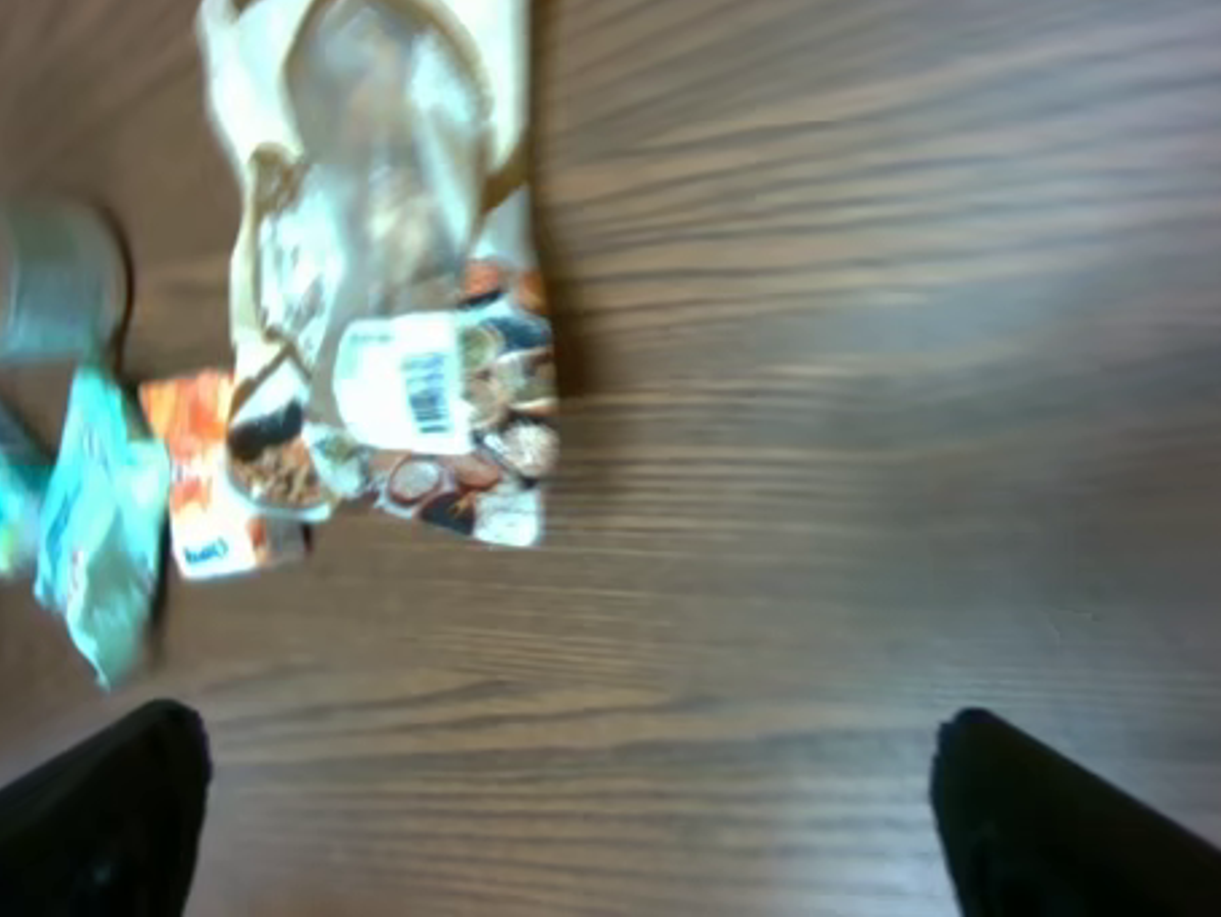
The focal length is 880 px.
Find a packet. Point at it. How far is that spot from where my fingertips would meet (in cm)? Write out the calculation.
Where the fingertips would meet: pixel (574, 749), depth ≈ 9.5 cm
Packet: pixel (227, 541), depth ≈ 30.9 cm
Ahead = object depth − fingertip depth = 30.9 − 9.5 = 21.4 cm
Right of the fingertips ≈ -12.4 cm
Down from the fingertips ≈ 0.5 cm
Total distance = √(ahead² + right² + down²) = √(21.4² + (-12.4)² + 0.5²) = 24.7 cm
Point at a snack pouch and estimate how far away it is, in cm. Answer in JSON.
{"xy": [364, 44], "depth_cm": 23.2}
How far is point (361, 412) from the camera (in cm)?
25.4
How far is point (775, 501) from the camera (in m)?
0.241
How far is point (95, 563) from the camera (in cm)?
34.2
